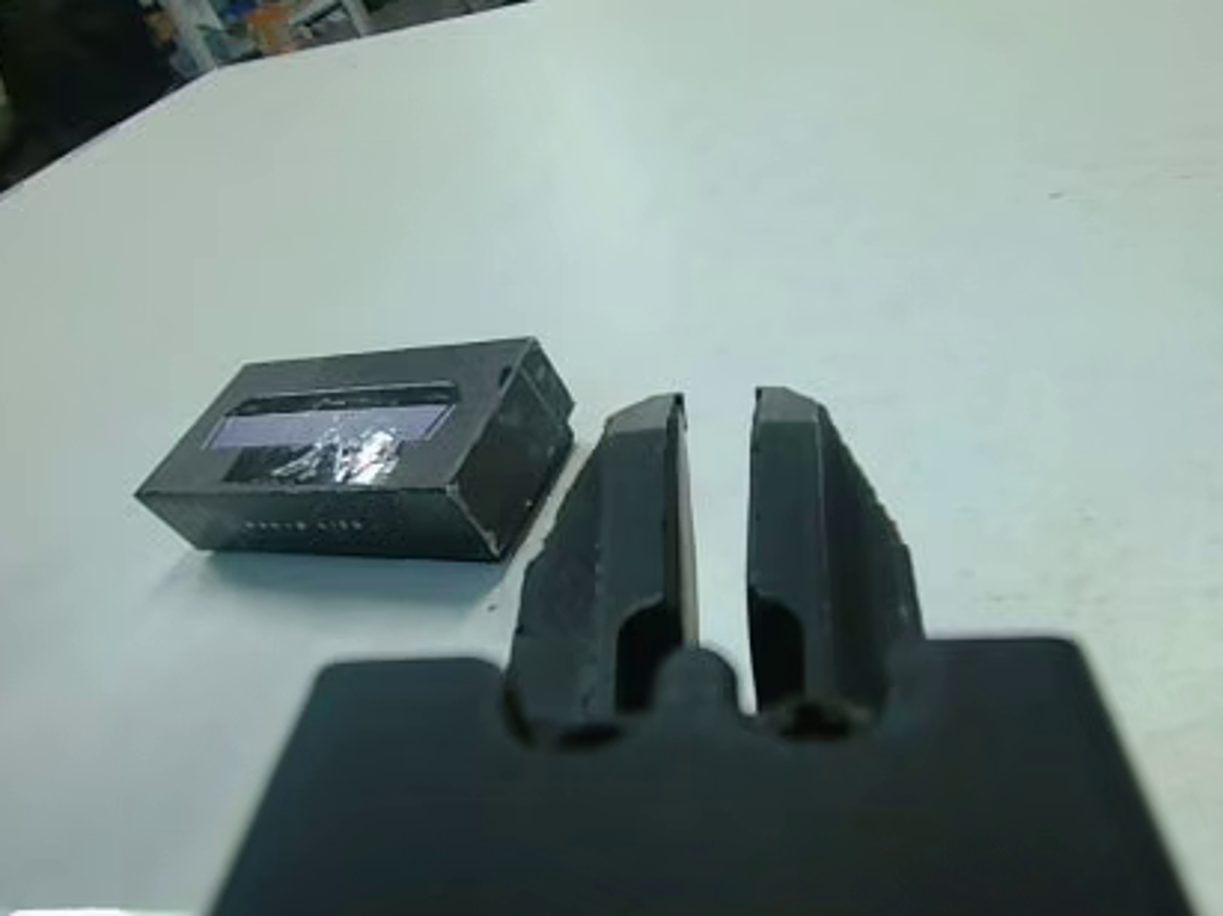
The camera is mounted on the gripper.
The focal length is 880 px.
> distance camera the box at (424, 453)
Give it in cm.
22.1 centimeters.
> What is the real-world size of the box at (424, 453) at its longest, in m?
0.119 meters.
